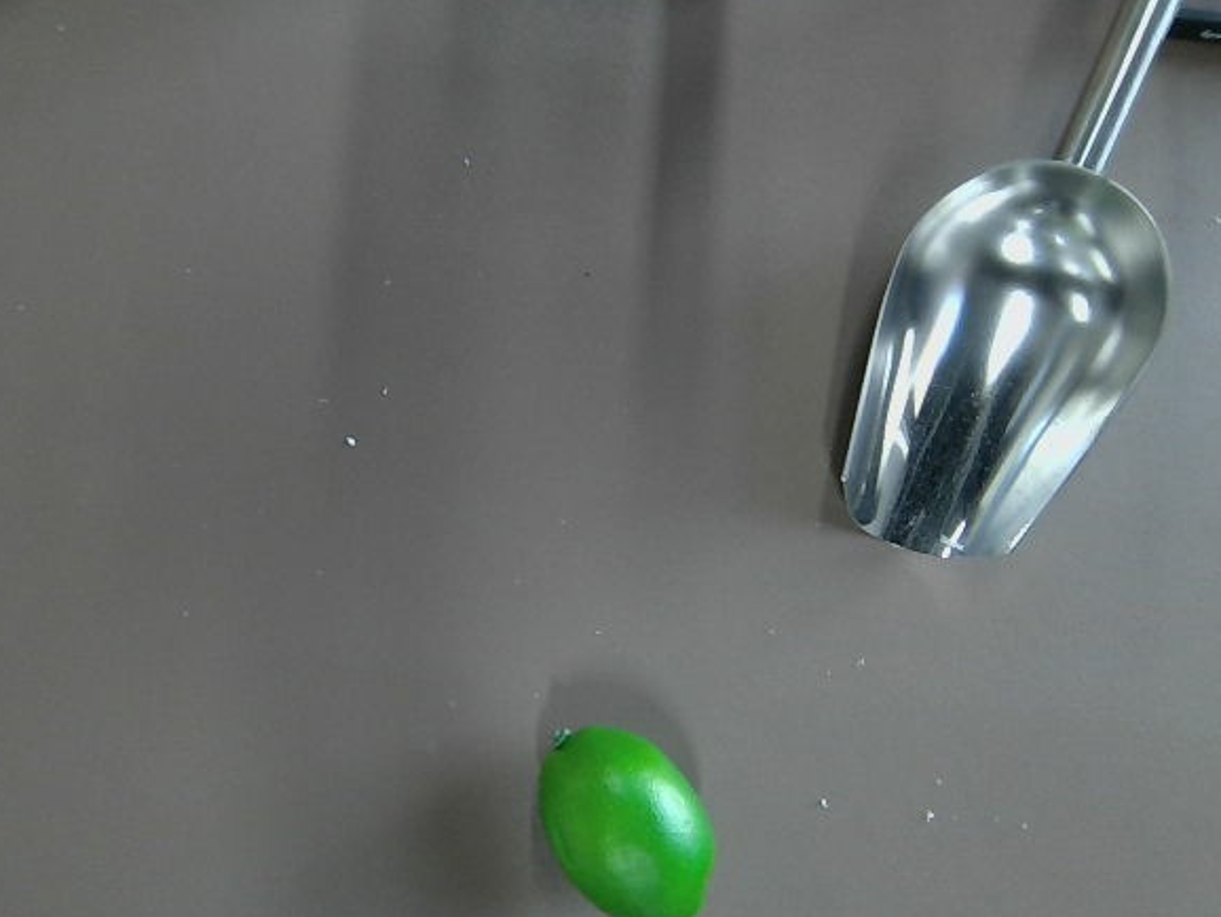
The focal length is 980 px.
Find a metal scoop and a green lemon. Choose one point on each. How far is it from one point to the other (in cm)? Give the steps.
Metal scoop: pixel (1021, 320), depth: about 35.6 cm
Green lemon: pixel (626, 822), depth: about 32.5 cm
Gap in the image plane: about 22.5 cm
Depth gap = 35.6 - 32.5 = 3.1 cm
Straight-line distance = sqrt(gap in the image plane^2 + depth gap^2) = sqrt(22.5^2 + 3.1^2) = 22.7 cm
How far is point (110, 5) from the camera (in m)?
0.388
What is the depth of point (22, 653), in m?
0.369
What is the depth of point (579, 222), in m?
0.384
